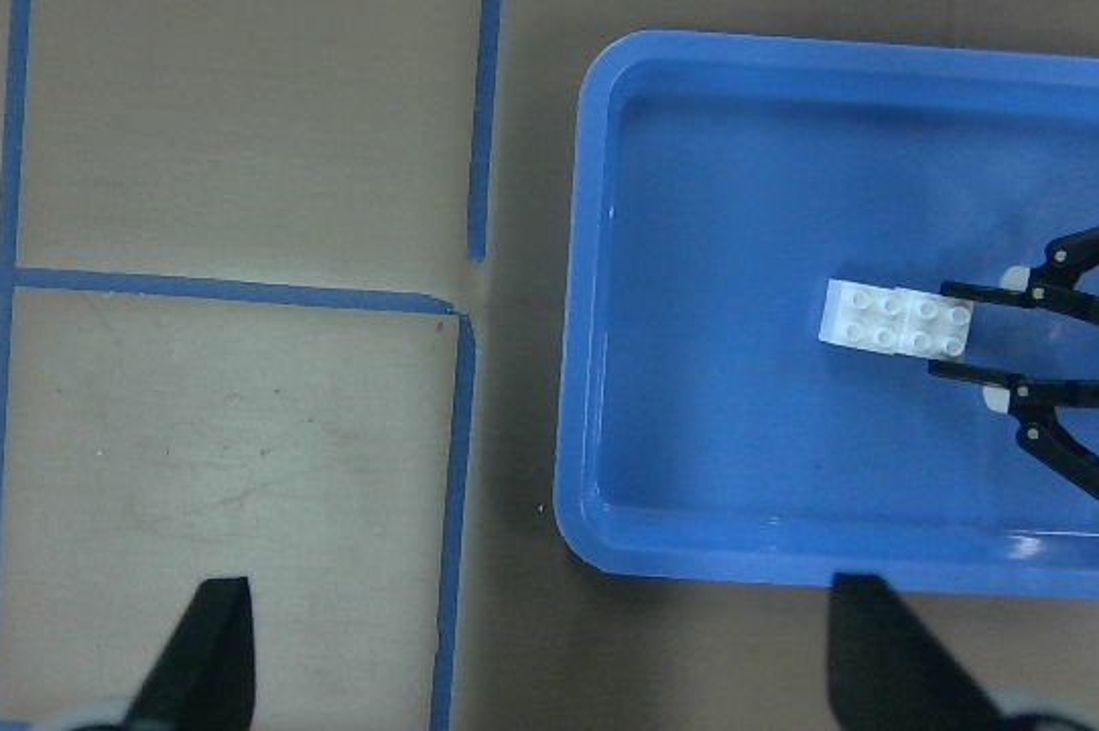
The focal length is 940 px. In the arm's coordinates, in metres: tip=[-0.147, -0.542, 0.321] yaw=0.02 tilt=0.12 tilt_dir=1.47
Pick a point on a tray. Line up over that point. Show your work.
Tray: pixel (736, 447)
Where the gripper would land: (493, 364)
Offset right in the picture ~ 0.126 m
Offset up in the picture ~ -0.047 m
Picture right, in the arm's axes = (cos(yaw), sin(yaw)) = (cos(0.02), sin(0.02)) = (1.000, 0.020)
Picture up, in the arm's axes = (-sin(yaw), cos(yaw)) = (-0.020, 1.000)
Move = offset right * picture right + offset up * picture up = 0.126 * (1.000, 0.020) + (-0.047) * (-0.020, 1.000) = (0.127, -0.044) m
Goal = tip + move = (-0.147, -0.542) + (0.127, -0.044) = (-0.020, -0.586) m
Length of the move = sqrt(0.127**2 + (-0.044)**2) = 0.134 m
Lined up to begin with (within 0.02 m)? 0.134 >= 0.02, so no
